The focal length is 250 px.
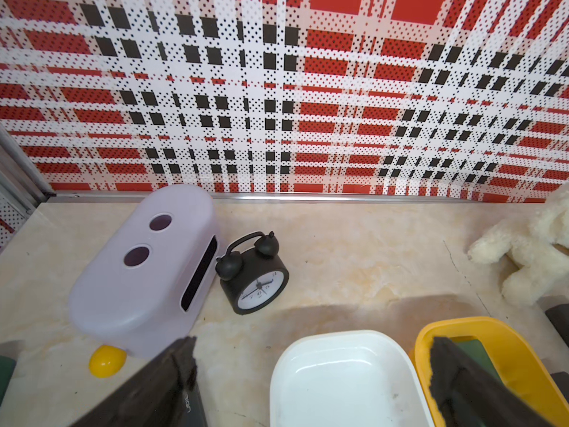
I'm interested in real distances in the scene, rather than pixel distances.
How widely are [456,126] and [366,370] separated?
0.452m

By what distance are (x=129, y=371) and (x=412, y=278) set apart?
429 mm

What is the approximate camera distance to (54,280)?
0.396 metres

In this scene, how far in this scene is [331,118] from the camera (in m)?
0.445

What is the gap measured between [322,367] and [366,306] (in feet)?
0.365

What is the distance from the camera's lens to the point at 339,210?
0.507 m

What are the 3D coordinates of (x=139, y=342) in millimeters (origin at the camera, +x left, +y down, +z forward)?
(153, 129, 284)

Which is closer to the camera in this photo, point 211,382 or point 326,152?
point 211,382

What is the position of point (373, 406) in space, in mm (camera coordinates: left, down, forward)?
(-111, 222, 295)

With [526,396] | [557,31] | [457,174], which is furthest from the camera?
[457,174]

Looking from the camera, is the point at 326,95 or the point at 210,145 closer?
the point at 326,95

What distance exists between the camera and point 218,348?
0.340 m

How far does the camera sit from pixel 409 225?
1.607 feet

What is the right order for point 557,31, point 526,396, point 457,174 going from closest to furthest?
point 526,396 < point 557,31 < point 457,174

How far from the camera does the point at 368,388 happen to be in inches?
12.07

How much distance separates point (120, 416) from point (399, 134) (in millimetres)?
527

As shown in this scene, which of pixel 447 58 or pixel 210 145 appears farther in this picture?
pixel 210 145

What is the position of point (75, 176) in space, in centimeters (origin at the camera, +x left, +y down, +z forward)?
(39.6, -6.7, 51.9)

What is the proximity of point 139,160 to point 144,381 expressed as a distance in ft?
1.651

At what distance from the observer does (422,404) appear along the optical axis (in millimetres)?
246

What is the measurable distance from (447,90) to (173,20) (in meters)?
0.438

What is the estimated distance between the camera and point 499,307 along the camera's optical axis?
384mm

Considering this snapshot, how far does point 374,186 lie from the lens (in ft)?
1.871
